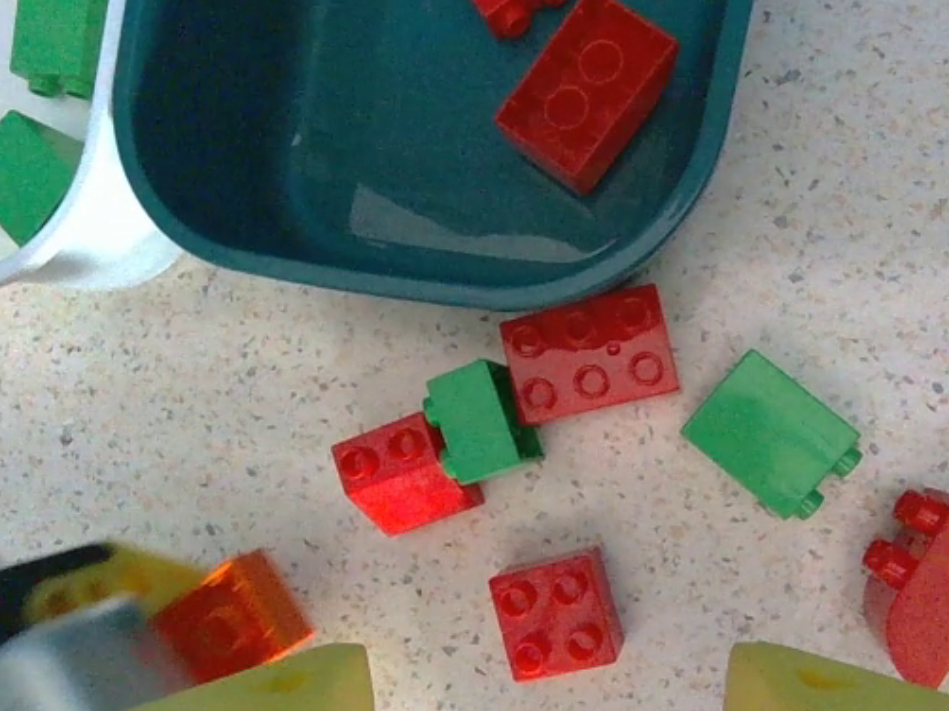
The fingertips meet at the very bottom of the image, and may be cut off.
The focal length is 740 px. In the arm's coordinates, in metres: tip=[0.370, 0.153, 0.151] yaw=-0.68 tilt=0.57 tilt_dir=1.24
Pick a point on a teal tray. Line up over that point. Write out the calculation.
Teal tray: pixel (715, 133)
Where the gripper would land: (644, 549)
Gap right in the picture ≈ 0.024 m
Gap up in the picture ≈ 0.099 m
Picture right, in the arm's axes = (cos(yaw), sin(yaw)) = (cos(-0.68), sin(-0.68)) = (0.778, -0.629)
Picture up, in the arm's axes = (-sin(yaw), cos(yaw)) = (0.629, 0.778)
Move = gap right × picture right + gap up × picture up = 0.024 × (0.778, -0.629) + 0.099 × (0.629, 0.778) = (0.081, 0.062) m
New position = tip + move = (0.370, 0.153) + (0.081, 0.062) = (0.451, 0.215) m
Distance to move = √(0.081² + 0.062²) = 0.102 m
Lined up before the move (within 0.02 m)? 0.102 ≥ 0.02, so no
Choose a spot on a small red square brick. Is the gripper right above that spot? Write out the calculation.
Small red square brick: pixel (556, 615)
Where the gripper would land: (644, 549)
Gap right in the picture ≈ -0.024 m
Gap up in the picture ≈ -0.017 m
Picture right, in the arm's axes = (cos(yaw), sin(yaw)) = (cos(-0.68), sin(-0.68)) = (0.778, -0.629)
Picture up, in the arm's axes = (-sin(yaw), cos(yaw)) = (0.629, 0.778)
Move = gap right × picture right + gap up × picture up = -0.024 × (0.778, -0.629) + (-0.017) × (0.629, 0.778) = (-0.029, 0.002) m
New position = tip + move = (0.370, 0.153) + (-0.029, 0.002) = (0.341, 0.155) m
Distance to move = √((-0.029)² + 0.002²) = 0.029 m
Lined up (within 0.02 m)? 0.029 ≥ 0.02, so no
